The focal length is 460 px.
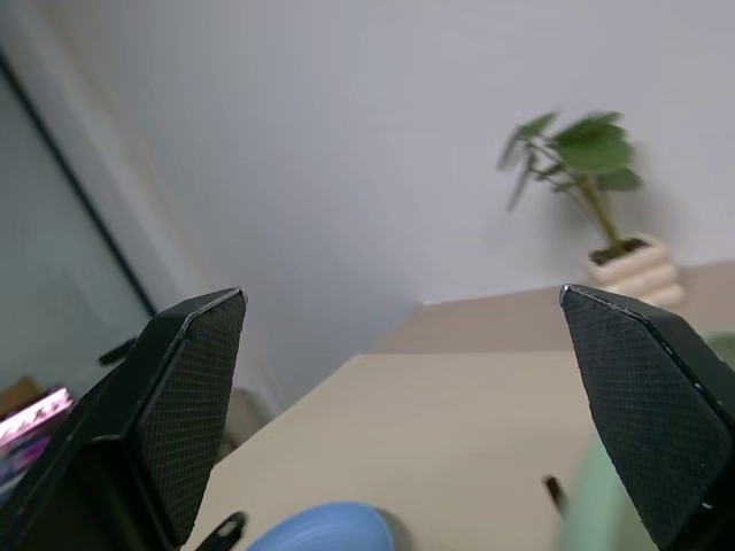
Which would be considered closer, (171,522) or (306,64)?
(171,522)

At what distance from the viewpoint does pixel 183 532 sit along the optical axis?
0.07m

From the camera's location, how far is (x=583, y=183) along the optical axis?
564 millimetres

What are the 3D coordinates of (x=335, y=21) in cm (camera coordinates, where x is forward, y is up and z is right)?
(79.1, 45.2, -4.5)

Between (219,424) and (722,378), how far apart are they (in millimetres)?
80

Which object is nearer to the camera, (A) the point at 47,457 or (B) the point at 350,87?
(A) the point at 47,457

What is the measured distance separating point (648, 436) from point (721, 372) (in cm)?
1.6

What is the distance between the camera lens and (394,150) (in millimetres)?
824

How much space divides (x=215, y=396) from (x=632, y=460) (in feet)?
0.24

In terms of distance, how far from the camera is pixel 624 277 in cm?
53.8

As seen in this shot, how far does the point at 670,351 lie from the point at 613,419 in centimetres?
2.2

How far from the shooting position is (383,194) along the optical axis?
0.89 metres

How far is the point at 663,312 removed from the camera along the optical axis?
0.07 m

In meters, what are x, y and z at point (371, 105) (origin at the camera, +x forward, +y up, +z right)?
(0.816, 0.312, 0.018)

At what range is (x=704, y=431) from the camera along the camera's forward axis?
61 mm

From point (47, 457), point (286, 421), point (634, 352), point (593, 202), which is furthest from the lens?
point (286, 421)

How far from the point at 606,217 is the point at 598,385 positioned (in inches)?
21.67

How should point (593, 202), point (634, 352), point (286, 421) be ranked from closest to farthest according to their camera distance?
1. point (634, 352)
2. point (593, 202)
3. point (286, 421)

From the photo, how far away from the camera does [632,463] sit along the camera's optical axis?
7.8 centimetres

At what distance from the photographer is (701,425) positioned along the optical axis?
0.201 feet

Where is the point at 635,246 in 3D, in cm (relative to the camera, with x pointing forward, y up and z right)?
(56.3, 3.9, 34.4)

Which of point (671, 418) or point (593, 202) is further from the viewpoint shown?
point (593, 202)

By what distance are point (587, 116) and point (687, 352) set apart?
0.63 meters
